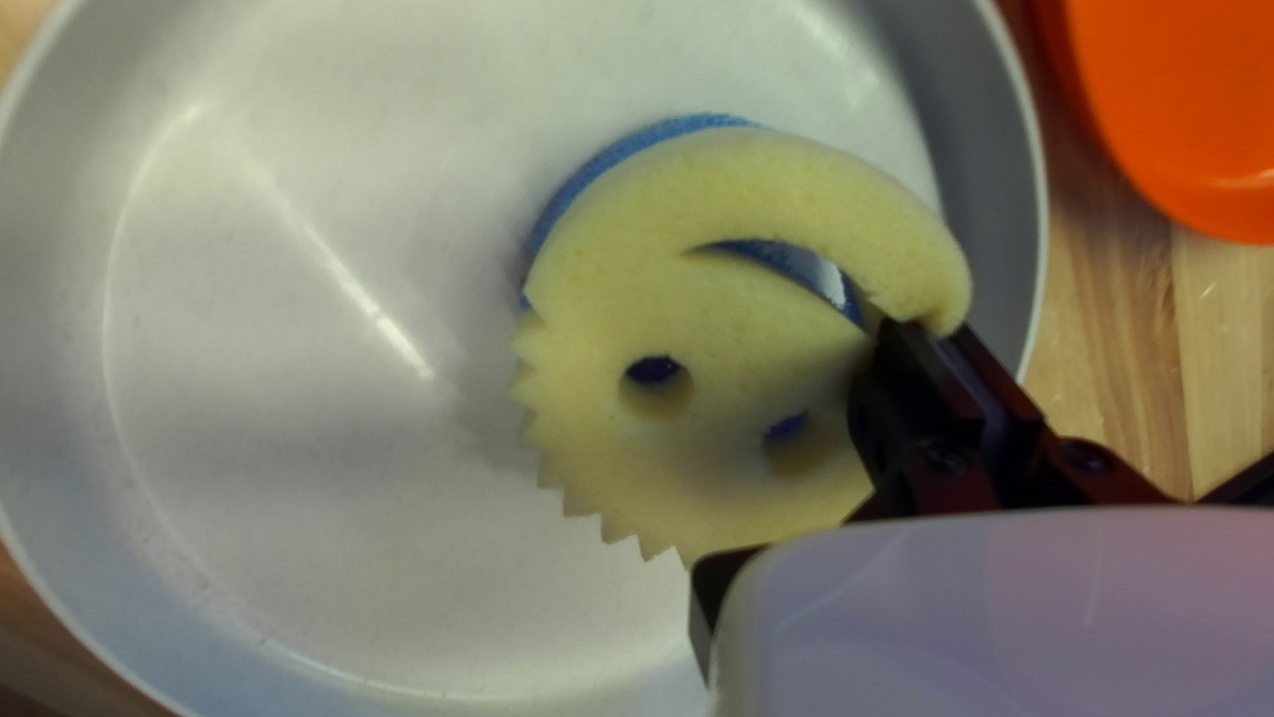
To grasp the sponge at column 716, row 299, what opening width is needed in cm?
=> 7.3 centimetres
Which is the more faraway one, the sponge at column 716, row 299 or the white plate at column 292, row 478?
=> The white plate
